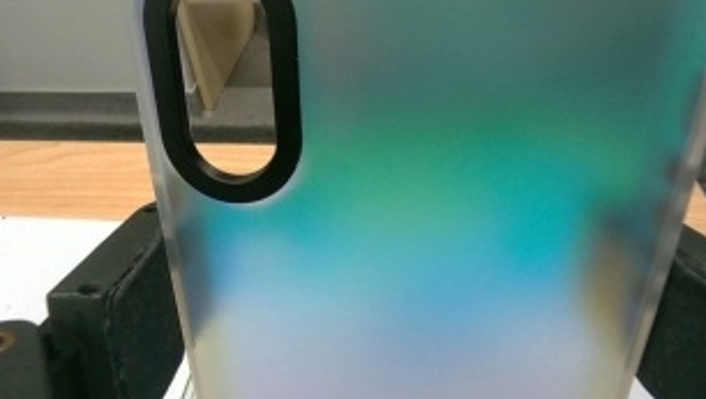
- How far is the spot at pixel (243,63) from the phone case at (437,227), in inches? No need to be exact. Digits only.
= 69
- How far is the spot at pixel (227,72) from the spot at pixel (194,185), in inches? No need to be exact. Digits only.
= 65
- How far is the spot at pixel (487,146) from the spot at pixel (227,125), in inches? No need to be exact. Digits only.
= 57
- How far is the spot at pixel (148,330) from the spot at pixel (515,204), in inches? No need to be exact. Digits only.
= 2
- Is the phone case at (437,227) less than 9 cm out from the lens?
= Yes
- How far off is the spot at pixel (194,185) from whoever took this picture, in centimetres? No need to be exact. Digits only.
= 6
